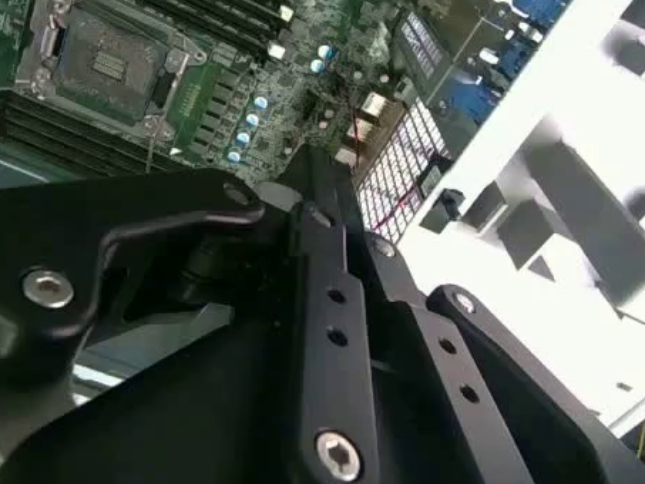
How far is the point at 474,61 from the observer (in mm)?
224

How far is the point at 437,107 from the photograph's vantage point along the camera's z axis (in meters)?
0.238

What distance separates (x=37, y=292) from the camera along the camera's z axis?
0.220 feet

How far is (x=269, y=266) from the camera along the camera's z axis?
0.367 ft

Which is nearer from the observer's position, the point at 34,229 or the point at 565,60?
the point at 34,229

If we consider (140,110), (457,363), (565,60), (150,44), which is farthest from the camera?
(140,110)

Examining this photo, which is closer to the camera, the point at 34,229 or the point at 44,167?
the point at 34,229

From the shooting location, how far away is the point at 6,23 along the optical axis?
310 mm

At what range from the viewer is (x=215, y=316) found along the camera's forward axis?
0.114m

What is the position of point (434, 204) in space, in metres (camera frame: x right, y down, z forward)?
(0.042, -0.014, 0.215)

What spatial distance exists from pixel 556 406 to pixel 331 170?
8.0 cm

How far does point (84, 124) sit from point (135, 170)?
4.4 cm

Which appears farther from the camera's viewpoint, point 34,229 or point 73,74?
point 73,74

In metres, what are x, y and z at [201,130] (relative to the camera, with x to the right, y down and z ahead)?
(-0.077, -0.071, 0.349)

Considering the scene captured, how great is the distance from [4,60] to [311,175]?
10.99 inches

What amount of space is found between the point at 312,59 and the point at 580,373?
37.7 centimetres

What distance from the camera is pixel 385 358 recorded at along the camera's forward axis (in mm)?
102

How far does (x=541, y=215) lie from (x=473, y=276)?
8.1 centimetres

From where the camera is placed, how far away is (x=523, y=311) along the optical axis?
476 millimetres

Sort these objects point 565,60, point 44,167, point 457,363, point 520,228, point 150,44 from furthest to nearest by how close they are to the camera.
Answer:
point 520,228 > point 44,167 > point 150,44 > point 565,60 > point 457,363

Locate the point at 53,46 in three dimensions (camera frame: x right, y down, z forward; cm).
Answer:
(-15.9, -11.5, 31.3)

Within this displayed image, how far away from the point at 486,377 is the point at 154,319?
6.2 centimetres

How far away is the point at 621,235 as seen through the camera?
305 millimetres
